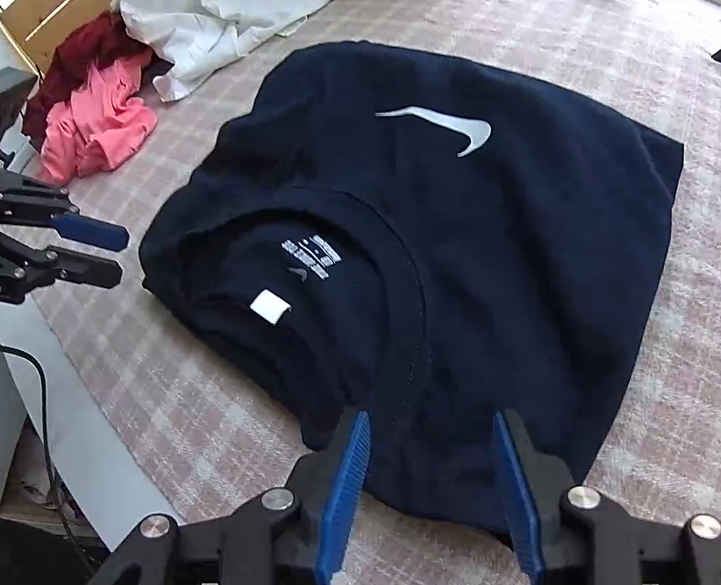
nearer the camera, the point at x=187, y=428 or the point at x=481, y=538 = The point at x=481, y=538
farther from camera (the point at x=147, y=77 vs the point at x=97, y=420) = The point at x=147, y=77
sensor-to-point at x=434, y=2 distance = 0.380 m
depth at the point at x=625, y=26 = 0.299 m
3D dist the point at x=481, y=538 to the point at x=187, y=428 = 0.180 m
